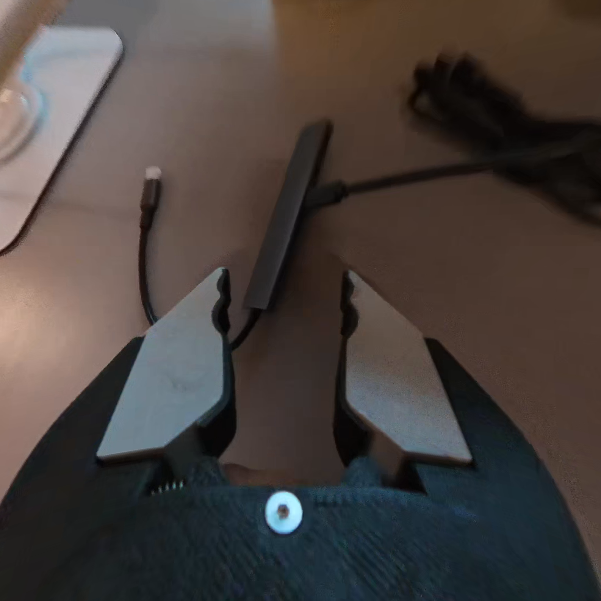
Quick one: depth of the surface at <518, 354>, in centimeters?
14.6 centimeters.
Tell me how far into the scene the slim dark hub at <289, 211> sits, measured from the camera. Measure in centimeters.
17.5 centimeters.
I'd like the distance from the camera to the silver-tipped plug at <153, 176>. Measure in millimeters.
213 millimeters.
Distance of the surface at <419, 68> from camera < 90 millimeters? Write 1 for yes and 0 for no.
0
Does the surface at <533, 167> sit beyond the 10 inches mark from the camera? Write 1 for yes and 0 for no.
0
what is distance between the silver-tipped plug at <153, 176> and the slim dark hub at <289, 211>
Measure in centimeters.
11.2 centimeters.
